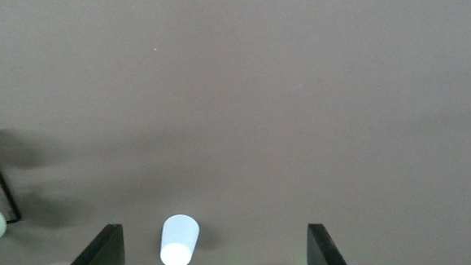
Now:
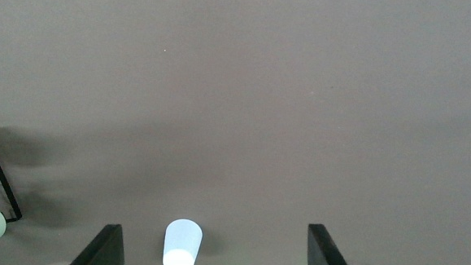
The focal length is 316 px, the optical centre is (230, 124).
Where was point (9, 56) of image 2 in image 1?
[4, 60]
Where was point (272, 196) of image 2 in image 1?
[266, 188]
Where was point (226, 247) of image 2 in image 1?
[223, 241]
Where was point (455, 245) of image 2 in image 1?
[447, 231]
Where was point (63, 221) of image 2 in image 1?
[62, 220]
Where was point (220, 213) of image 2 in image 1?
[216, 207]
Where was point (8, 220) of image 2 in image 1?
[8, 221]
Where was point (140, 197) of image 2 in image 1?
[137, 194]
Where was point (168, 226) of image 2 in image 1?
[165, 221]
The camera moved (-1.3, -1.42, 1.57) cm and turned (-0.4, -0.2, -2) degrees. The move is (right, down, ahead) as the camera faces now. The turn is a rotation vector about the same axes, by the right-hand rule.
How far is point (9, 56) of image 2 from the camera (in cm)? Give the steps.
Same point in image 1: (4, 60)
Lens distortion: small
With the camera's turn undone = (4, 60) rotated by (0.4, 0.2, 2) degrees = (8, 50)
Parallax in y = 50 - 56 = -6 px, too small to triangulate
Estimated depth ≈ 53.7 cm
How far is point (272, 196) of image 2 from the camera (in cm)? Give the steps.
Same point in image 1: (266, 188)
Lens distortion: small
With the camera's turn undone = (266, 188) rotated by (0.4, 0.2, 2) degrees = (265, 187)
Parallax in y = 187 - 196 = -9 px, too small to triangulate
Estimated depth ≈ 63.7 cm
